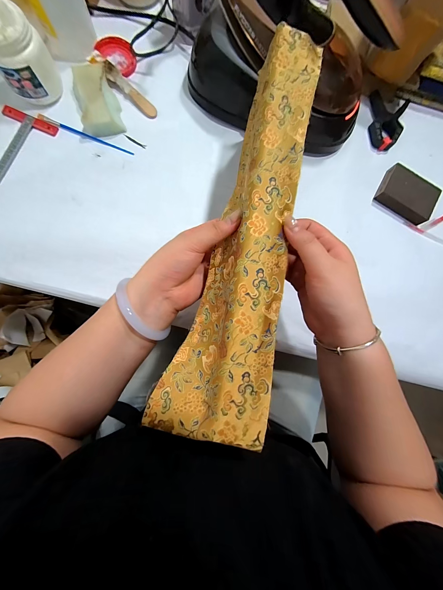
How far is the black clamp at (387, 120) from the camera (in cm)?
45.1
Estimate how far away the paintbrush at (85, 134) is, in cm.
40.0
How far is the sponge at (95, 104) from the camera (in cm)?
39.0
